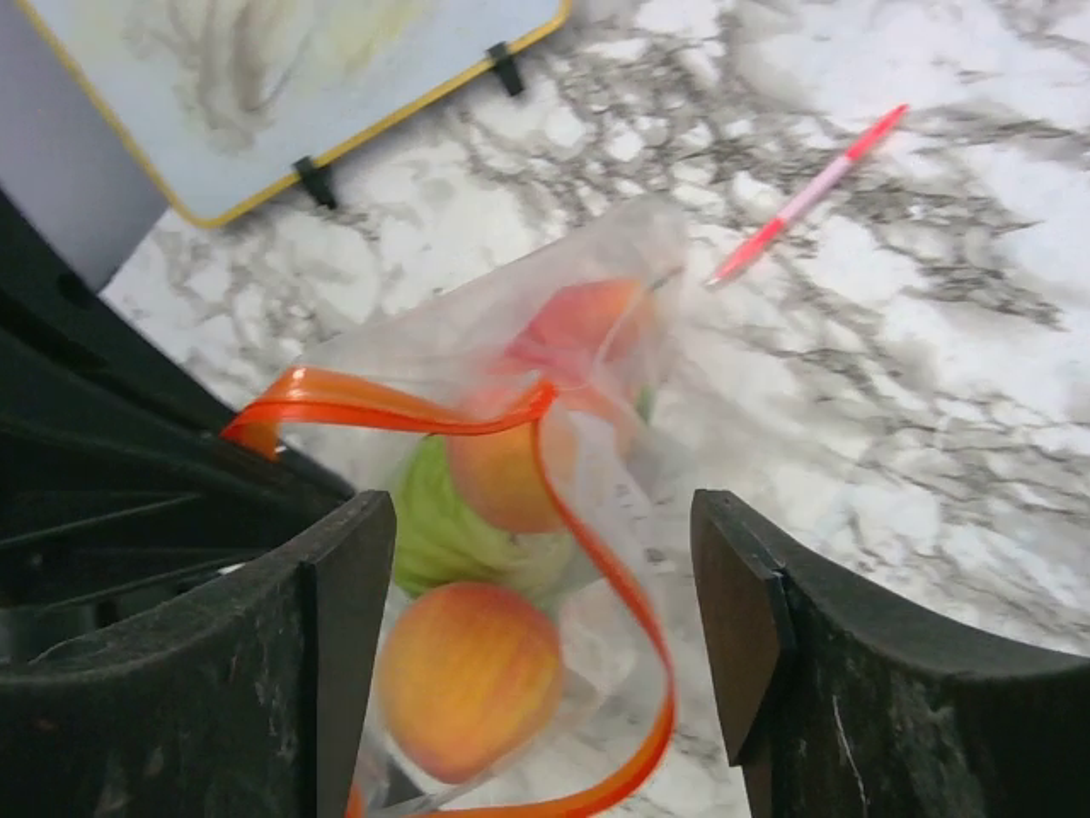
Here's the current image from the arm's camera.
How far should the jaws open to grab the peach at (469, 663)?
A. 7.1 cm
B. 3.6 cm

A.

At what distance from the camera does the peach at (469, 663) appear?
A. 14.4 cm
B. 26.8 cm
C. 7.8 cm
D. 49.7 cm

B.

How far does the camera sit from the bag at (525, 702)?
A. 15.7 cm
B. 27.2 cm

B.

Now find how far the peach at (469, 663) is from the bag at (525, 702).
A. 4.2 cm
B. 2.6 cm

B.

